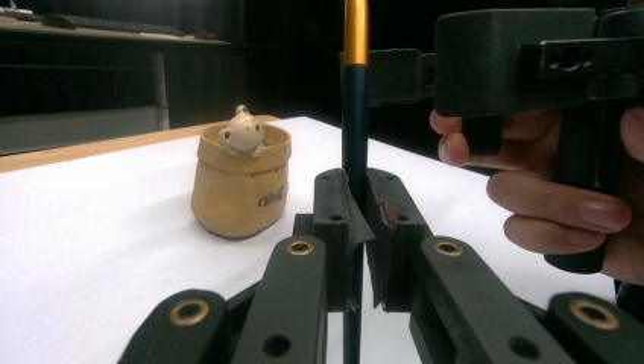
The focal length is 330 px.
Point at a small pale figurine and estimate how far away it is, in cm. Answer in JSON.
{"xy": [242, 132], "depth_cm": 22.8}
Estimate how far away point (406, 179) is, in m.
0.431
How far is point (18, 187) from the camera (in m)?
0.302
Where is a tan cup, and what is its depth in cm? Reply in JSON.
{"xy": [240, 191], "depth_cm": 25.4}
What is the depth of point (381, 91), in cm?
15.9
